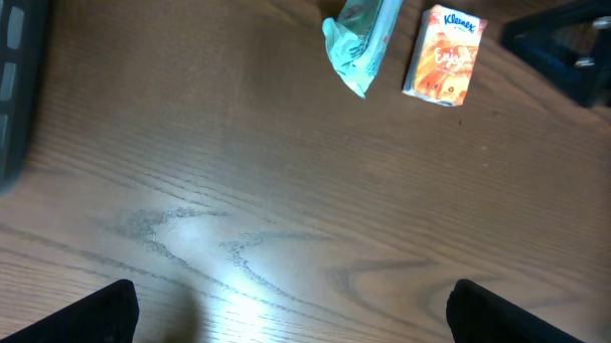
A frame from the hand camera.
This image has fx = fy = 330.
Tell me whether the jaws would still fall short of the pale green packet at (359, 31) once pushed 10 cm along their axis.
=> Yes
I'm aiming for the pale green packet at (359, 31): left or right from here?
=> Right
